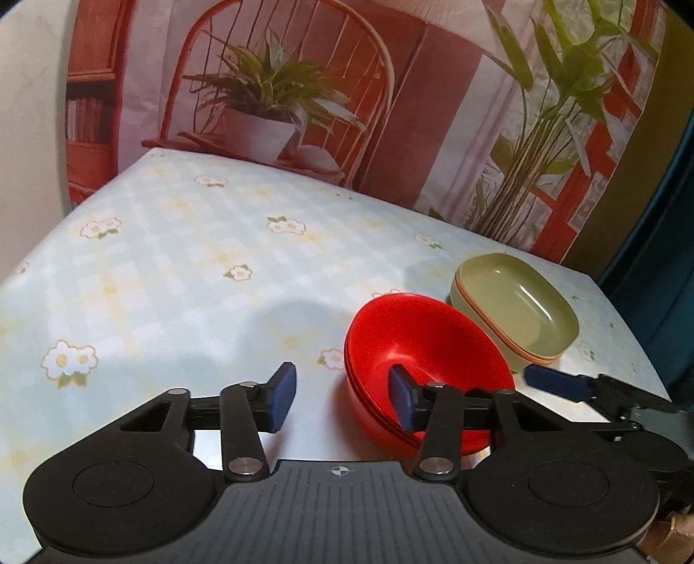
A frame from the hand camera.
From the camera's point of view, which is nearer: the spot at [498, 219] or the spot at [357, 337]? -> The spot at [357, 337]
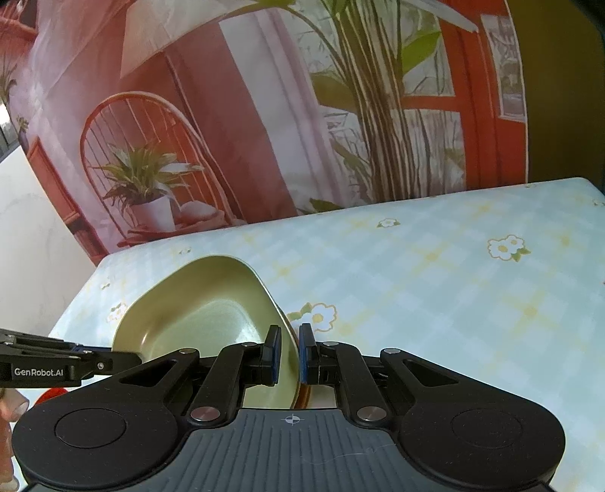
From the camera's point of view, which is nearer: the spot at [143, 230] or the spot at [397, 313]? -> The spot at [397, 313]
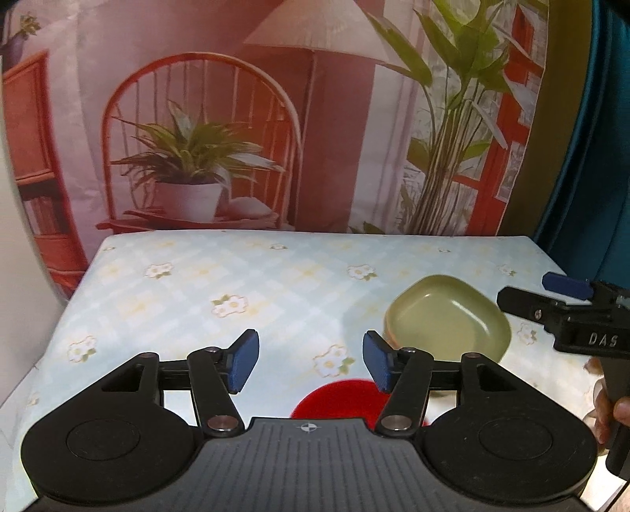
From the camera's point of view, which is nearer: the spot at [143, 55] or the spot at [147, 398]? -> The spot at [147, 398]
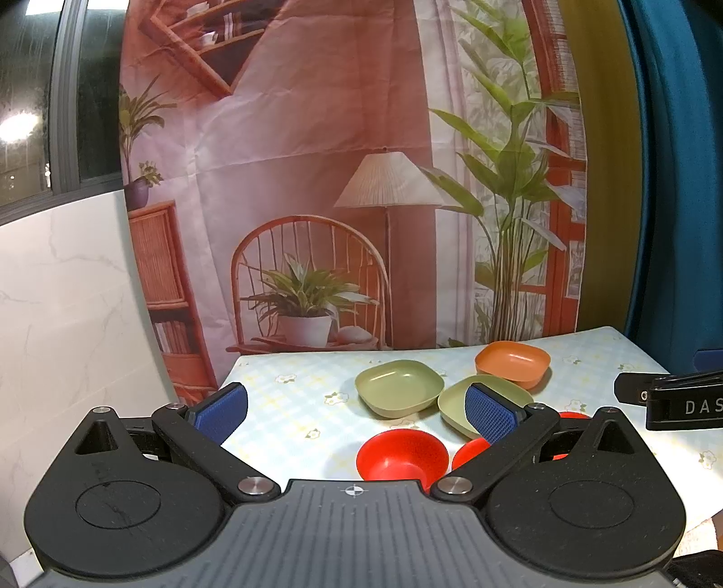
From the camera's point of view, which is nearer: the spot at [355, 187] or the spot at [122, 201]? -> The spot at [355, 187]
